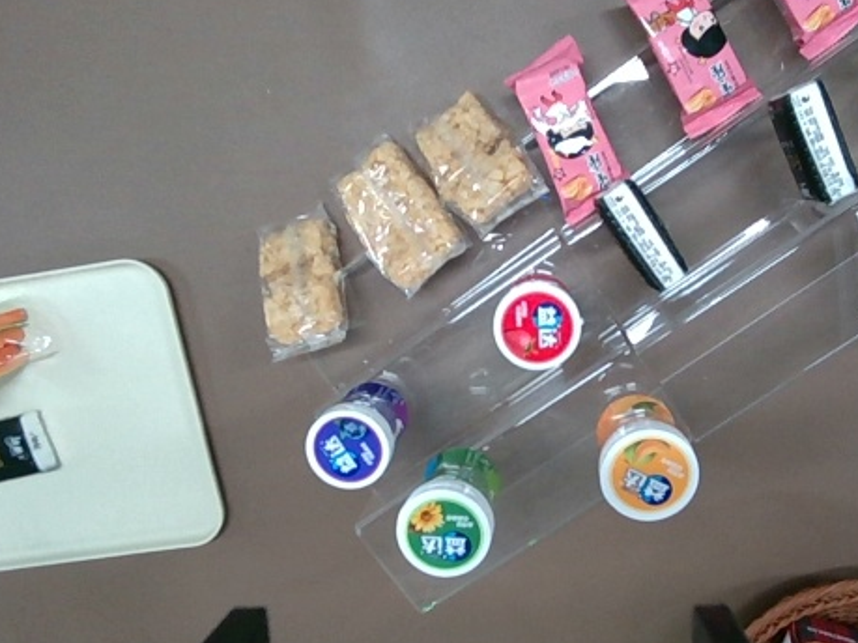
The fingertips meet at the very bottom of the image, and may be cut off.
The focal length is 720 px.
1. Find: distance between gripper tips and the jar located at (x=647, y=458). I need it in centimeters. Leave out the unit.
25
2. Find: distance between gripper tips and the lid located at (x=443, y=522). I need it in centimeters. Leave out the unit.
26
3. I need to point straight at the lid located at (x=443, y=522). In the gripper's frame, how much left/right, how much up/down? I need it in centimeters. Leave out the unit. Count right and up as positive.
-4, -7
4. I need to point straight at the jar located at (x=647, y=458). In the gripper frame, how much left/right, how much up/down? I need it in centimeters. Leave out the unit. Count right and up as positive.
7, -3
